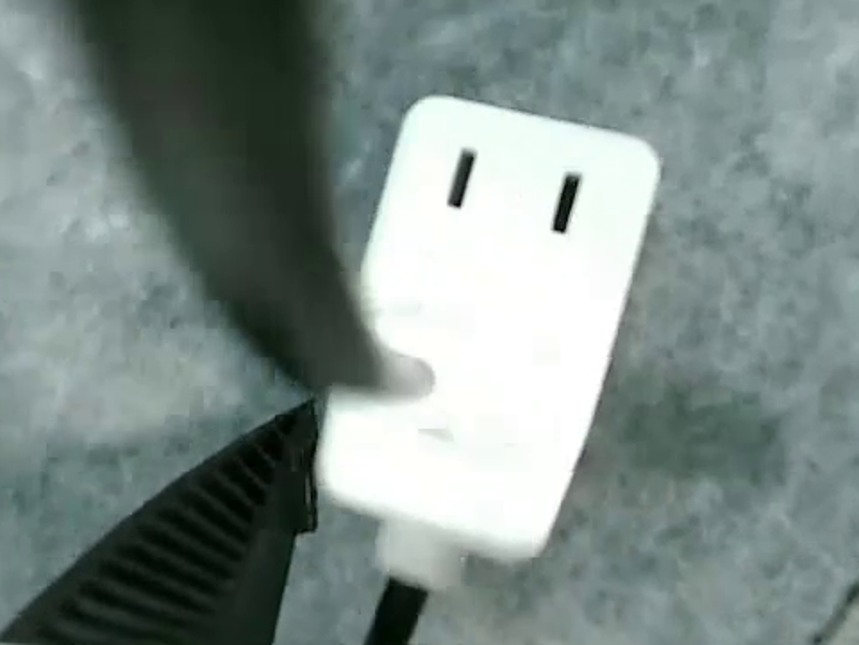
**Question:** Quick check: width of the white outlet socket?
**Answer:** About 3.1 centimeters

**Question:** real length of the white outlet socket?
**Answer:** About 5.3 centimeters

**Question:** Estimate the distance between the camera and the white outlet socket.
**Answer:** About 9.7 centimeters

